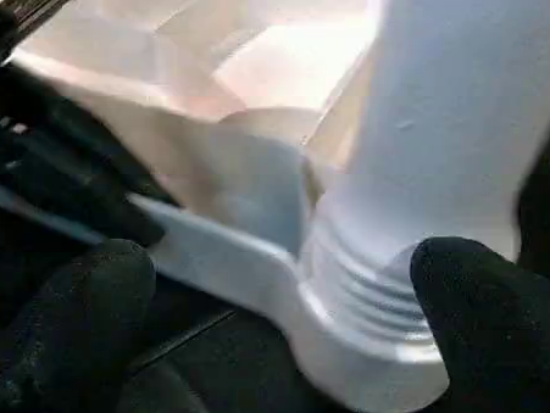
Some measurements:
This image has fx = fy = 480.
the spot at pixel (x=66, y=129) depth (from camera) - 0.16m
sensor-to-spot at pixel (x=88, y=272) distance - 0.08m
the spot at pixel (x=307, y=394) compared to the spot at pixel (x=118, y=266), nearer - the spot at pixel (x=118, y=266)
